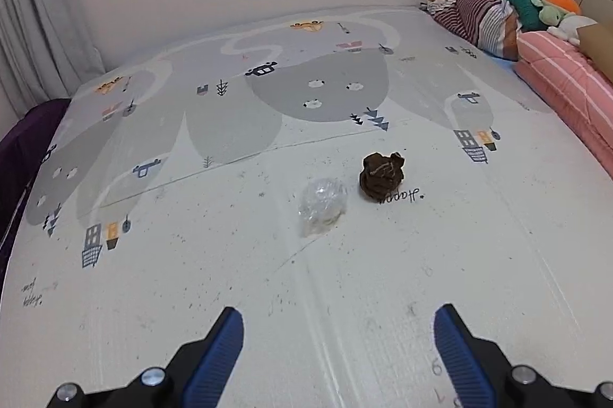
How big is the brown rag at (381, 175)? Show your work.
Real size ≈ 8.5 cm
Edges: (381, 154), (381, 202)
Size in pixels = 202 − 154 = 48 px
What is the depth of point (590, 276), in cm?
47.8
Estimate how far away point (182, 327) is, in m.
0.448
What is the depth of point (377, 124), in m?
0.678
